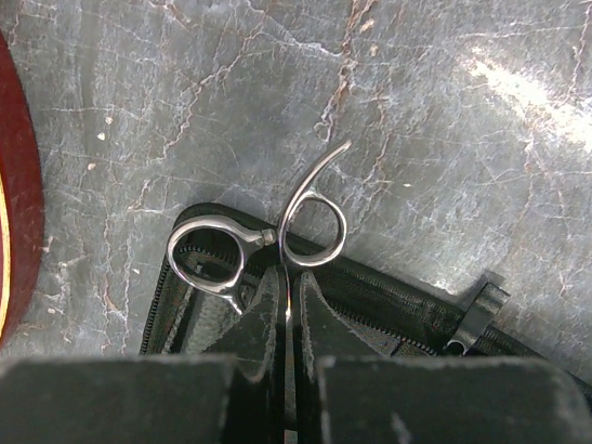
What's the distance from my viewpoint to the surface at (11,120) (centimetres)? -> Approximately 14.6 centimetres
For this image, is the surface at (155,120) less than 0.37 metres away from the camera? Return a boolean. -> True
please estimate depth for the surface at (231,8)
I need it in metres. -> Approximately 0.132 metres
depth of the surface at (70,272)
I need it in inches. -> Approximately 7.2 inches
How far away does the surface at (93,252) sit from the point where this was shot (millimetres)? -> Approximately 177 millimetres
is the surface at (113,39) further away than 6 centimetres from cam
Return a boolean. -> True
